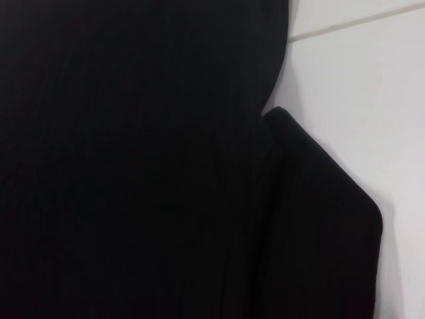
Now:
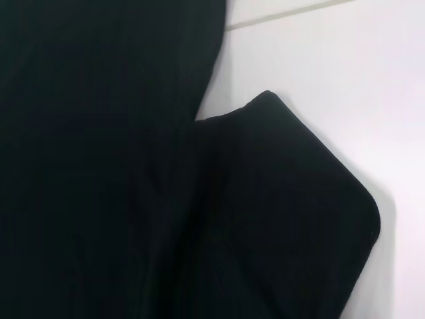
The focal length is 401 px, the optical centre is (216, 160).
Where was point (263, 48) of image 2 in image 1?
[328, 58]
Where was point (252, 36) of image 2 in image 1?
[316, 45]
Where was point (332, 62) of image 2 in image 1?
[403, 71]
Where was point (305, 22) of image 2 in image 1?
[372, 29]
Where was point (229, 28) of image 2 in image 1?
[292, 37]
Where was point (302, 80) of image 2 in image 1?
[371, 90]
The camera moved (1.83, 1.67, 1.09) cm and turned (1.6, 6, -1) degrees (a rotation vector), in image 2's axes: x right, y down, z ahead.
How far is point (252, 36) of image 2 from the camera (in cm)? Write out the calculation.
In image 1: (316, 45)
Lens distortion: small
Corrected for the turn = (316, 45) rotated by (-1.6, -6, 1) degrees = (274, 61)
Disparity in y = 61 - 36 = 25 px
Pixels from centre = 61 - 160 = -99 px
Depth = (focal length × move down - pixels from centre × move ahead) / disparity = (401 × 1.67 - (-99) × 1.09) / 25 = (669.67 - (-107.91)) / 25 = 777.58 / 25 = 31.1 cm
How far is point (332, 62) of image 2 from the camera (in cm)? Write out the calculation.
In image 1: (403, 71)
Lens distortion: small
Corrected for the turn = (403, 71) rotated by (-1.6, -6, 1) degrees = (355, 89)
Disparity in y = 89 - 62 = 27 px
Pixels from centre = 89 - 160 = -71 px
Depth = (focal length × move down - pixels from centre × move ahead) / disparity = (401 × 1.67 - (-71) × 1.09) / 27 = (669.67 - (-77.39)) / 27 = 747.06 / 27 = 27.7 cm
